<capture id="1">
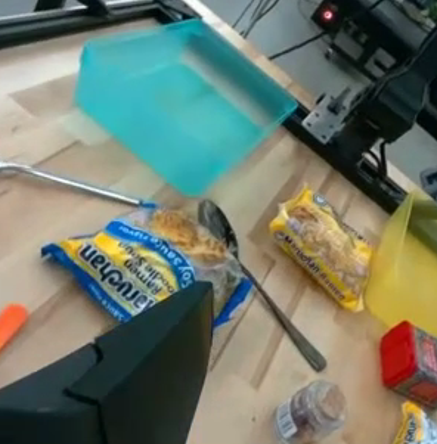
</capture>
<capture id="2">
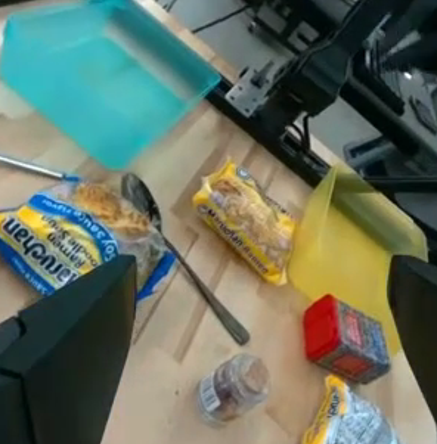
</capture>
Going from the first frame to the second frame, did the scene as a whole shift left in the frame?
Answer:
Yes
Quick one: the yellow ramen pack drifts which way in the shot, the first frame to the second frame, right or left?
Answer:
Left
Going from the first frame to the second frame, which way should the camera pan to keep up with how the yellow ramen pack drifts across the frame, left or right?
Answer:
Left
